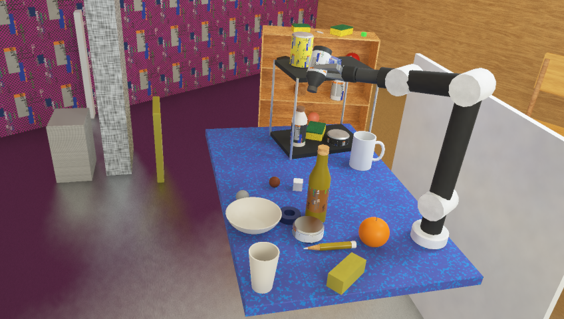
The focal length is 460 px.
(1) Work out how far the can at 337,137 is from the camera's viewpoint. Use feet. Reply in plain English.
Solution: The range from the camera to the can at 337,137 is 5.6 ft.
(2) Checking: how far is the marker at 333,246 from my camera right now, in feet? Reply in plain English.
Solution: The depth at the marker at 333,246 is 4.0 ft.
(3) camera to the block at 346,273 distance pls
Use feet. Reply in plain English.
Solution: The block at 346,273 has a depth from the camera of 3.6 ft.
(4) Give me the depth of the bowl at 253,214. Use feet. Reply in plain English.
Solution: Seen from the camera, the bowl at 253,214 lies at a depth of 4.3 ft.
